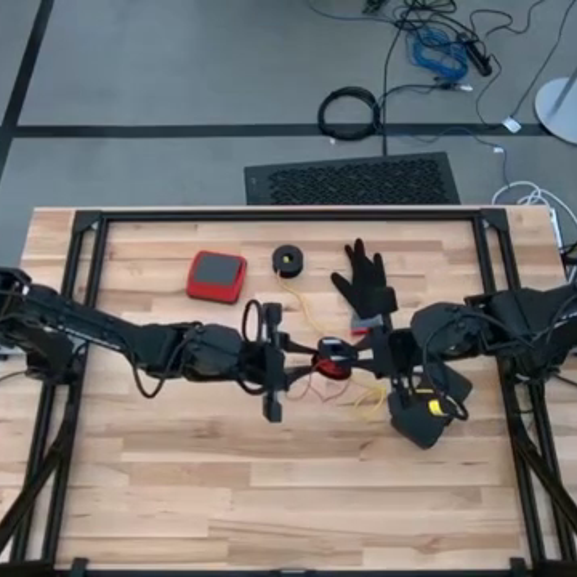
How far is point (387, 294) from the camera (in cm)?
74.4
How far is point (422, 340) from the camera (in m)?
0.700
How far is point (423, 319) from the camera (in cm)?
63.3
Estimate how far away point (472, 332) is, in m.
0.643
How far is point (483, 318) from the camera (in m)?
0.655
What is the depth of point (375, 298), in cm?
73.2
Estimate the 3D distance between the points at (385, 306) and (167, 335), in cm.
32.0
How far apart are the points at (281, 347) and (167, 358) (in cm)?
17.1
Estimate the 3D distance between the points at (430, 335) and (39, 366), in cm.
66.7
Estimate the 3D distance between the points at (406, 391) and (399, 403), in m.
0.026
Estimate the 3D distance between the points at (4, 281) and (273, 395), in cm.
41.7
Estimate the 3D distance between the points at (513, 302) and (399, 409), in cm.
20.9
